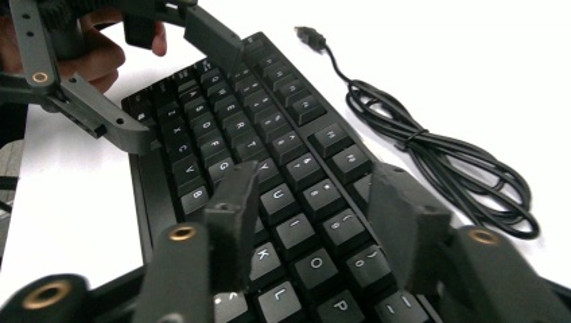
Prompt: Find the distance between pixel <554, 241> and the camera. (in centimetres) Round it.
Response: 12

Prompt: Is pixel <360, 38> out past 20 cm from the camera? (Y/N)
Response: Y

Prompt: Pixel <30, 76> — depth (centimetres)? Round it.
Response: 13

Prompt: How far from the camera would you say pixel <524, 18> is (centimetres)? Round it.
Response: 22

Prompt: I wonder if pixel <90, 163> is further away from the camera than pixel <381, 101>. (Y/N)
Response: Y

